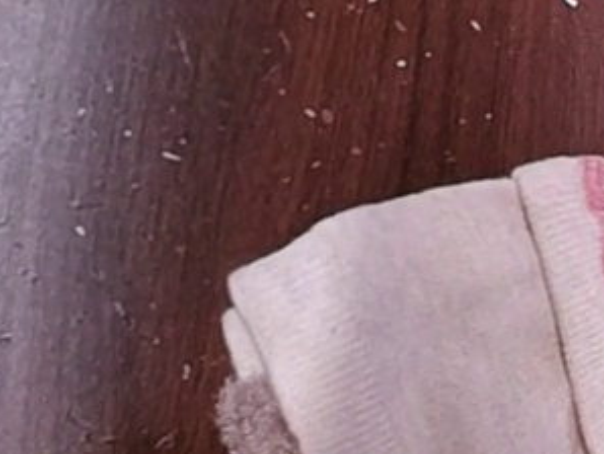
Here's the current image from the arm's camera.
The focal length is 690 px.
Input: What's the spatial distance between the spot at pixel (x=303, y=181) and the spot at pixel (x=53, y=69), in centimetres? Format: JSON
Output: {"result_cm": 5.2}
Input: I'd like the distance from the camera to the spot at pixel (x=321, y=199). [centimetres] Format: JSON
Output: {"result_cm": 12.8}
Input: Determine the distance from the spot at pixel (x=13, y=150) to the spot at pixel (x=96, y=240). [centimetres] Format: JSON
Output: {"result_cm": 2.3}
Input: Roughly how far is the spot at pixel (x=246, y=280) from the spot at pixel (x=252, y=215) in the actual scene, in centimetres? Format: JSON
Output: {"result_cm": 2.0}
Input: Does the spot at pixel (x=303, y=181) sit beyond the 25 cm mark from the camera? Format: JSON
Output: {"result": false}
Input: what is distance of the spot at pixel (x=96, y=240) to the camera
[centimetres] Format: JSON
Output: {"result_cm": 11.9}
Input: From this vantage point, how far off is the spot at pixel (x=53, y=69), in centimetres? Format: JSON
Output: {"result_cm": 12.1}
